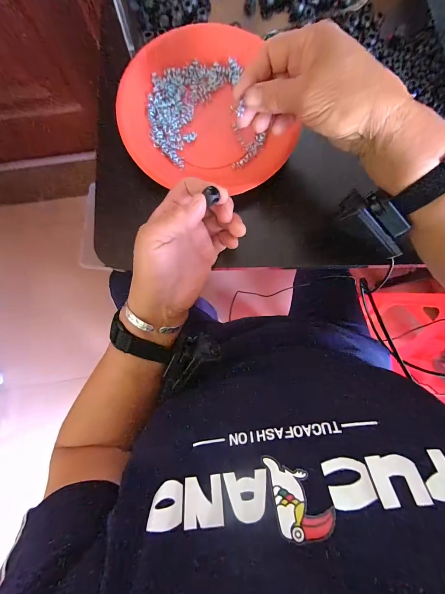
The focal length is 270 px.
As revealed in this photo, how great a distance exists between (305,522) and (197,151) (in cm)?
34.3

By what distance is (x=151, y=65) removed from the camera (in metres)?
0.30

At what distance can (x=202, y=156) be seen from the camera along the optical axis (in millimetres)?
312

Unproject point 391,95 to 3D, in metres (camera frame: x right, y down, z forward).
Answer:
(0.119, -0.142, 0.191)

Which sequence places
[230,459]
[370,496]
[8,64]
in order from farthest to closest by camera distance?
[8,64] → [230,459] → [370,496]

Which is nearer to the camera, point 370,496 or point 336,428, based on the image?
point 370,496

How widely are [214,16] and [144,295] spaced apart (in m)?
0.37

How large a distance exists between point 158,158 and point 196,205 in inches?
4.98

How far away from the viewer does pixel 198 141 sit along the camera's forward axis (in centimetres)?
31.1

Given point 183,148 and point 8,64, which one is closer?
point 183,148

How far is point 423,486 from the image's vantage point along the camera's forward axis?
0.15 meters

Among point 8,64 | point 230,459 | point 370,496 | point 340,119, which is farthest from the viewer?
point 8,64

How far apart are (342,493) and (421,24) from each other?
0.52 metres

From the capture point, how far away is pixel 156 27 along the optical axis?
0.31m

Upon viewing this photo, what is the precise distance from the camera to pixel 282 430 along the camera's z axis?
0.623 feet

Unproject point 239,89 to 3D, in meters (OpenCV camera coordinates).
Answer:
(0.015, -0.179, 0.233)

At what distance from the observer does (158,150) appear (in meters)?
0.31

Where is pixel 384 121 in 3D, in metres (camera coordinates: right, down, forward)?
(0.118, -0.127, 0.195)

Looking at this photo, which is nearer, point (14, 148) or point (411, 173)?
point (411, 173)

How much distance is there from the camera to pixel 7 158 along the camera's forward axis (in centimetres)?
109.6

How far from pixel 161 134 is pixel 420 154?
0.830ft

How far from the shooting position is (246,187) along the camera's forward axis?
29.4cm

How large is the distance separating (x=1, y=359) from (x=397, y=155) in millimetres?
1571
